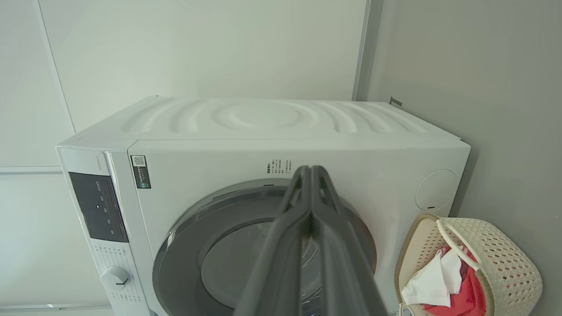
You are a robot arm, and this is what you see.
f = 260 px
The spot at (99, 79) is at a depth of seventy-nine centimetres.
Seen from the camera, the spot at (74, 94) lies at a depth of eighty-one centimetres.
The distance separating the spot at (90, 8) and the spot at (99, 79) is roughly twenty centimetres.
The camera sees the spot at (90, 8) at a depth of seventy-two centimetres.
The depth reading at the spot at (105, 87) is eighty centimetres.
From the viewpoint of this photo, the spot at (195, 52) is seventy-nine centimetres away.
